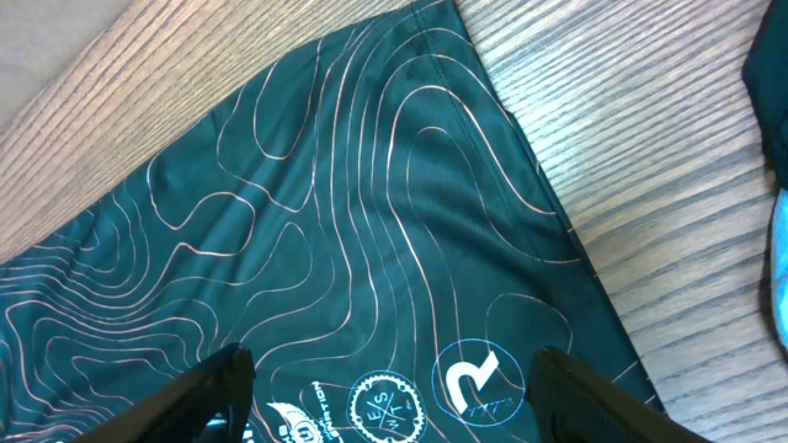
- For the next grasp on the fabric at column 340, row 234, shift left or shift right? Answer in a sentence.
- To bring the tool in line with the fabric at column 340, row 234, nudge it left.
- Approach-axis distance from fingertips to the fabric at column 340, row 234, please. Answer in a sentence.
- Depth-wise, along the approach, the fabric at column 340, row 234 lies in front of the fingers by 12.2 centimetres.
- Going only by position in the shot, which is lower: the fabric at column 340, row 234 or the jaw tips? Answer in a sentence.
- The jaw tips are lower in the shot.
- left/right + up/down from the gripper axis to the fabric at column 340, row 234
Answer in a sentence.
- The alignment correction needed for the fabric at column 340, row 234 in the tool frame is 2.8 centimetres left and 2.6 centimetres down.
